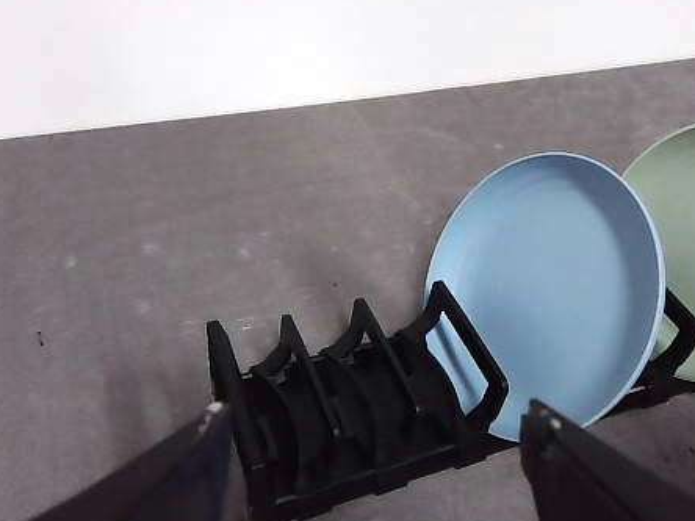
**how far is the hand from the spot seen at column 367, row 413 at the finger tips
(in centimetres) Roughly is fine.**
about 38 centimetres

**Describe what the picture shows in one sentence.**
Two plates stand in a slotted rack on a grey surface, with the tips of a gripper showing at the bottom of the view.

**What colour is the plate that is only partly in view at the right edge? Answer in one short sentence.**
It is pale green.

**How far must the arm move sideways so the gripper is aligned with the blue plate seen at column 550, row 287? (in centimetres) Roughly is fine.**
right: 12 centimetres

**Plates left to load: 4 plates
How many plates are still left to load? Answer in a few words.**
4 plates left.

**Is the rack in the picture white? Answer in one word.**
Black.

